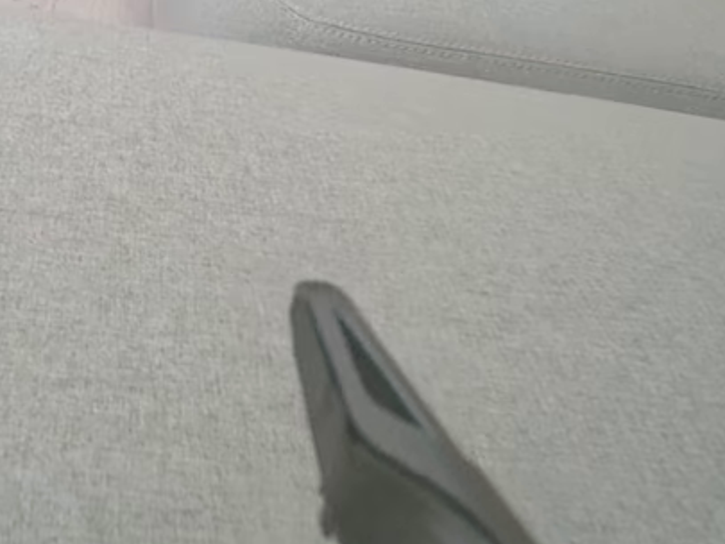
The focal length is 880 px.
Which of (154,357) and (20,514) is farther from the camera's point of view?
(154,357)

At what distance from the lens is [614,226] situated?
0.352 meters

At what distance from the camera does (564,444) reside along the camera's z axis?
9.89 inches

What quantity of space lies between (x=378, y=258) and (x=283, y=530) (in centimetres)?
11.2

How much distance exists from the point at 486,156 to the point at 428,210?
62mm

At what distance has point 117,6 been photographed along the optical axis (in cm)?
137.7

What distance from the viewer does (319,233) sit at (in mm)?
292

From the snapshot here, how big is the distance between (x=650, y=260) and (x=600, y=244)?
0.055 ft

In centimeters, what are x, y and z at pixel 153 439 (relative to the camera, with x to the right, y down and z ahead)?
(-4.9, 4.1, 20.7)

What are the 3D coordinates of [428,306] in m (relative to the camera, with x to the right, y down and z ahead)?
(0.018, 0.010, 0.279)

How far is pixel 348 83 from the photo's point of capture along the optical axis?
1.367 ft

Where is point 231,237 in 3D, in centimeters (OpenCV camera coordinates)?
(-4.1, -1.1, 27.8)

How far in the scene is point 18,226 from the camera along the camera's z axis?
9.80 inches

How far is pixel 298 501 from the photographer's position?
208mm

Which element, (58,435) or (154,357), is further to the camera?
(154,357)

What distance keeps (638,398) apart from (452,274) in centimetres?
6.2

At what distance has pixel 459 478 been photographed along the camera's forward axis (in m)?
0.083

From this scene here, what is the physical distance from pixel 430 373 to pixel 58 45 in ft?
0.751

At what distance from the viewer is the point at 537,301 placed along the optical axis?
298 millimetres

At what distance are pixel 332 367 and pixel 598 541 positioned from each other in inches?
6.14
